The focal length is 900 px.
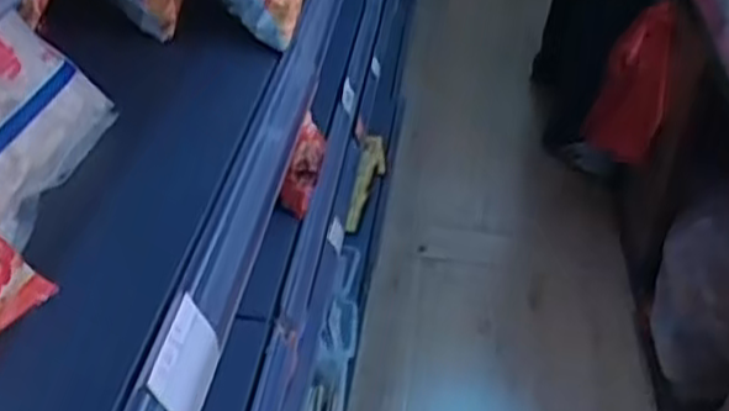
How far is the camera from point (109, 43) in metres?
0.760

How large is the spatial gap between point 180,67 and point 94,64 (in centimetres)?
8.1

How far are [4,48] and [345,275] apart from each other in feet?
4.397

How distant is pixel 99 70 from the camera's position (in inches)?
30.10

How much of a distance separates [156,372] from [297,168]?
699 millimetres

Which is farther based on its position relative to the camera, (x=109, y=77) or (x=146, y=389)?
(x=109, y=77)

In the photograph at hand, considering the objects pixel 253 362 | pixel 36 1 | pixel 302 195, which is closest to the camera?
pixel 36 1

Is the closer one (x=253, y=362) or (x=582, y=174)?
(x=253, y=362)

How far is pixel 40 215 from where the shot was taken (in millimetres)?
538

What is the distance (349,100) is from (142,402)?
1.040 metres

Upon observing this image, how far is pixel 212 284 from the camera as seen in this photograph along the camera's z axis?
2.099ft

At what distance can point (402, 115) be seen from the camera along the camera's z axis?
2.682m

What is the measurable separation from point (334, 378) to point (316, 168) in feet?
2.156

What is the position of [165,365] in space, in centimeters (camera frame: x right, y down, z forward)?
(-9.9, 8.0, 44.4)

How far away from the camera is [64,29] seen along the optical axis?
776mm

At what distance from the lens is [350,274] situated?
1.873 metres

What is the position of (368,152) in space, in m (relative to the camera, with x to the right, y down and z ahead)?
(0.010, -0.145, 2.467)

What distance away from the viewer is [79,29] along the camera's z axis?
2.528 ft

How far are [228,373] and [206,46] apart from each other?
377 mm

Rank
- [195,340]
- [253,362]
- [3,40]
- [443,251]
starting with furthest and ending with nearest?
[443,251]
[253,362]
[3,40]
[195,340]

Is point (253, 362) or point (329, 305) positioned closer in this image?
point (253, 362)

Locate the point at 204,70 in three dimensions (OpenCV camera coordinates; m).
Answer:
(-0.135, -0.113, 0.754)

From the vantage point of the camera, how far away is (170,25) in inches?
29.63
